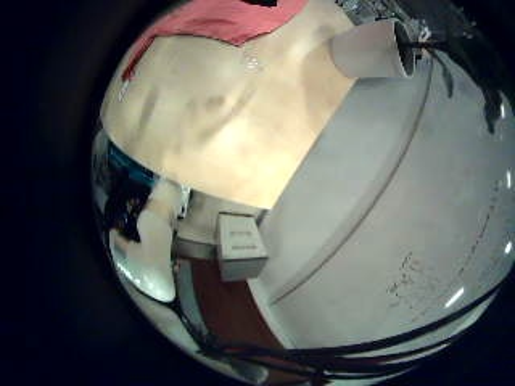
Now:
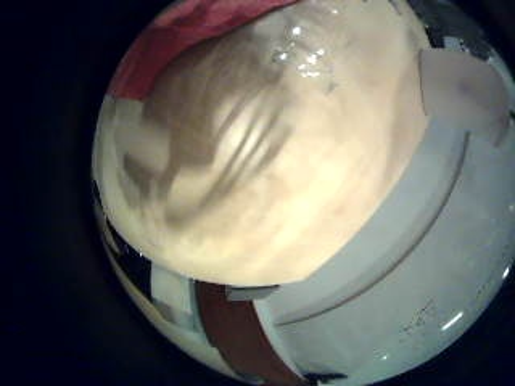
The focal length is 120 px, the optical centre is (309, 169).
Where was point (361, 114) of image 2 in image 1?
[279, 76]
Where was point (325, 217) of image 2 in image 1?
[271, 130]
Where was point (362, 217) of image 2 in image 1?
[303, 143]
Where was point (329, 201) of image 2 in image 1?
[270, 118]
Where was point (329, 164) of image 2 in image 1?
[266, 97]
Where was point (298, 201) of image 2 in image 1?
[253, 114]
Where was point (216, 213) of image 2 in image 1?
[218, 115]
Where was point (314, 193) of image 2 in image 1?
[261, 111]
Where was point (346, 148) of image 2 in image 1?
[274, 90]
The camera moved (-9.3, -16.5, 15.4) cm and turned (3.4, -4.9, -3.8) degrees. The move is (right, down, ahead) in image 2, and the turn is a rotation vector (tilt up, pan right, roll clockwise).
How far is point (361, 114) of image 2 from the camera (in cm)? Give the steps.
Same point in image 1: (279, 76)
Lens distortion: too large to triangulate
Depth ≈ 11.7 cm
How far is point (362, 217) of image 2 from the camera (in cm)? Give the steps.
Same point in image 1: (303, 143)
Lens distortion: too large to triangulate
Depth ≈ 23.4 cm
